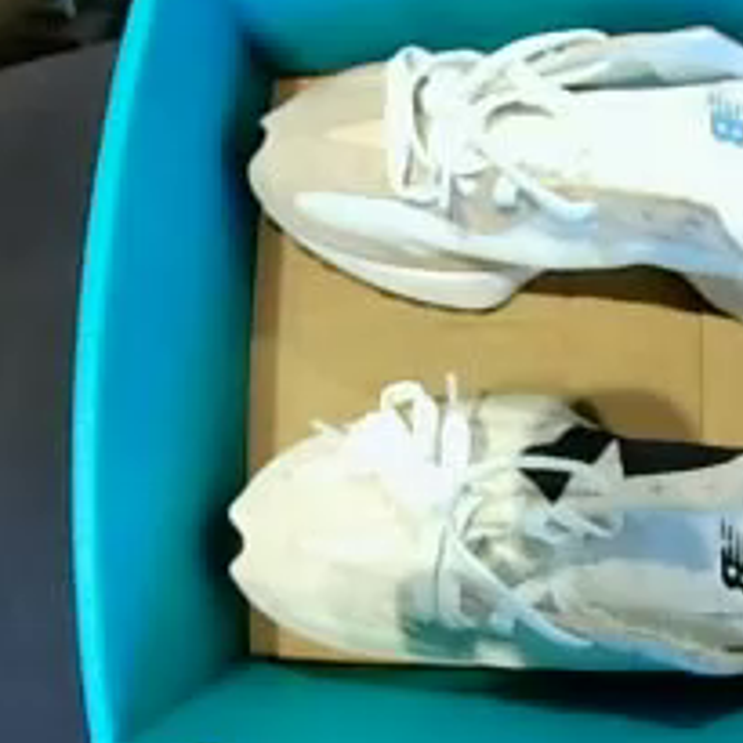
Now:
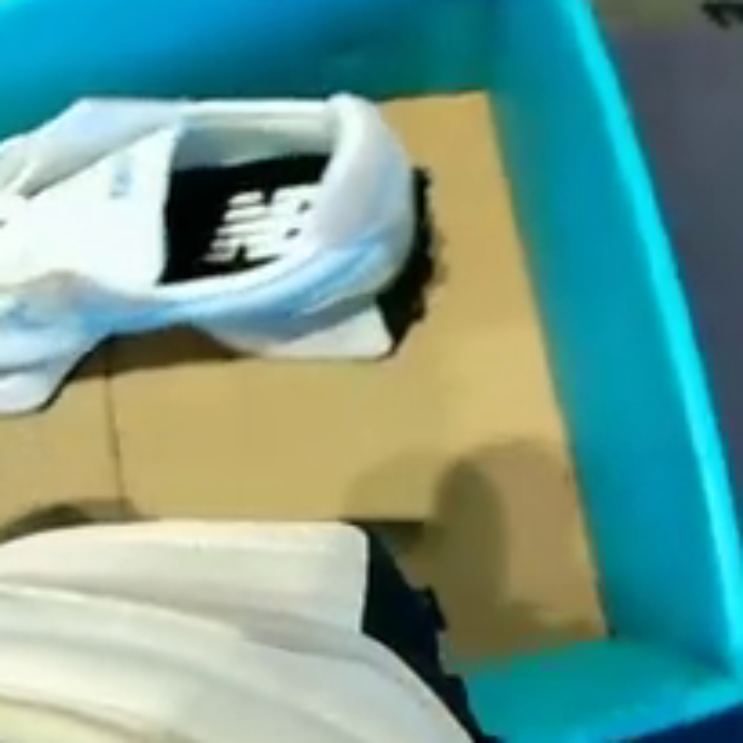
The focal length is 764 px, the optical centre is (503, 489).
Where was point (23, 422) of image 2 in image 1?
[458, 320]
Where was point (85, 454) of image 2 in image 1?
[529, 370]
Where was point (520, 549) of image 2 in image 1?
out of view
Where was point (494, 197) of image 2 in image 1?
out of view
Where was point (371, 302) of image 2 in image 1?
out of view
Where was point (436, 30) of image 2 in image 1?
out of view
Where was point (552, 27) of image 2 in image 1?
out of view
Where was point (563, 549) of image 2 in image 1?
out of view
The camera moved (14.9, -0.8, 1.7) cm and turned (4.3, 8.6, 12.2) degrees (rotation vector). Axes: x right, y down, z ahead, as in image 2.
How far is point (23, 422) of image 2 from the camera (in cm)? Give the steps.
In image 1: (458, 320)
Lens distortion: too large to triangulate
Estimated depth: about 31.5 cm
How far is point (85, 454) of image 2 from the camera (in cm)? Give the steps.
In image 1: (529, 370)
Lens distortion: too large to triangulate
Estimated depth: about 31.9 cm
